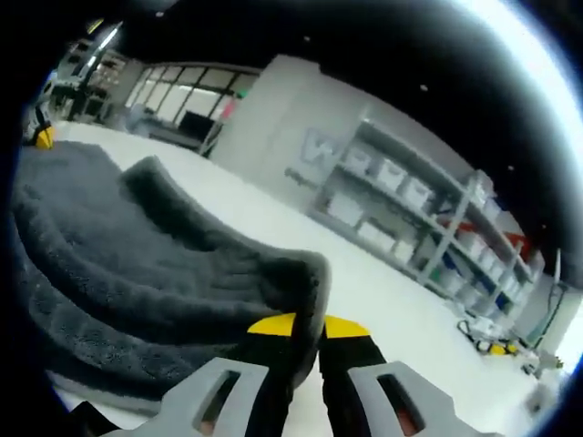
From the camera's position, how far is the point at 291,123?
7.903ft

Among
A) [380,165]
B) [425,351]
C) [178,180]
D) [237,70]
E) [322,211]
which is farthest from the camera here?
[237,70]

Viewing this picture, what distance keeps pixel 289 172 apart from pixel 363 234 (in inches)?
49.72

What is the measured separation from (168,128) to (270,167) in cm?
155.1

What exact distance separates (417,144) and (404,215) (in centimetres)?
107.8

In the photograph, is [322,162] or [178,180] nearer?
[178,180]

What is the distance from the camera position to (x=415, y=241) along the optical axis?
7.351 feet

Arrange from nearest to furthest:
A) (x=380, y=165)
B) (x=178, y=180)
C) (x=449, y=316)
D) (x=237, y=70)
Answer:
(x=178, y=180), (x=449, y=316), (x=380, y=165), (x=237, y=70)

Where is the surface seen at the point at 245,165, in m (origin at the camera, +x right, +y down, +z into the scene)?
(-0.818, -0.865, 2.544)

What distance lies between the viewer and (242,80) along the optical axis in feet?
9.614

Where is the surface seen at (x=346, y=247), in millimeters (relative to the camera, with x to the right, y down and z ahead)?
(153, 73, 681)

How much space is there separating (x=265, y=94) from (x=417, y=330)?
3.027m

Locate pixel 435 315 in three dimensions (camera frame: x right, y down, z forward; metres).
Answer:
(0.404, 0.272, 0.447)

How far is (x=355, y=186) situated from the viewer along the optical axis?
8.013ft

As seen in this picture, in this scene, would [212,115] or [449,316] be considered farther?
[212,115]

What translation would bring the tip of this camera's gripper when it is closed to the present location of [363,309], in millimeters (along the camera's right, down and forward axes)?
(86, 79, 156)

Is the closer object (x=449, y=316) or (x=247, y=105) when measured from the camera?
(x=449, y=316)

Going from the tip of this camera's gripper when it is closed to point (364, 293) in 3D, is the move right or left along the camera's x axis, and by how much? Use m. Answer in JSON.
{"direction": "right", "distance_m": 0.108}

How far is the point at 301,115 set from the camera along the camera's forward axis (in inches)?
93.66

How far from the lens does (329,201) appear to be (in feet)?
7.116

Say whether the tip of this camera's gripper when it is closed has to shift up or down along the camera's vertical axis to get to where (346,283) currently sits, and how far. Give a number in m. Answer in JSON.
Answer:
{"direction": "down", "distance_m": 0.054}

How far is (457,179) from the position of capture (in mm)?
2208

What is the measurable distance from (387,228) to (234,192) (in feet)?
7.581

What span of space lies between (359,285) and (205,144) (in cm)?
278.6

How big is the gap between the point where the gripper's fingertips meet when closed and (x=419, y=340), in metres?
0.279

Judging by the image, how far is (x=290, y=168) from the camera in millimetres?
2542

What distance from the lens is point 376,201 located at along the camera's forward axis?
7.964 ft
